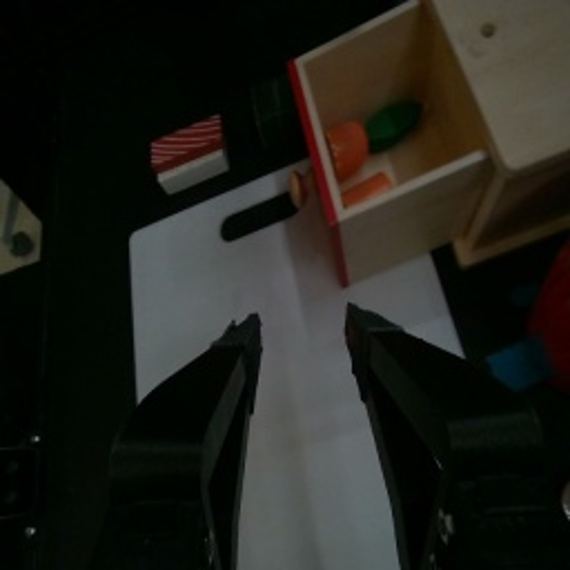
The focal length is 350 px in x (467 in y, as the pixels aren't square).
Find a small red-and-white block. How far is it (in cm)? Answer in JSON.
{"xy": [190, 150], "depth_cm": 34.9}
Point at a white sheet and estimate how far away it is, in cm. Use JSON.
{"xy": [268, 424], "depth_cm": 28.8}
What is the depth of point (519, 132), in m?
0.203
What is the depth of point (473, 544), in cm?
6.5
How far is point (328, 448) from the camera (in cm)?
27.4
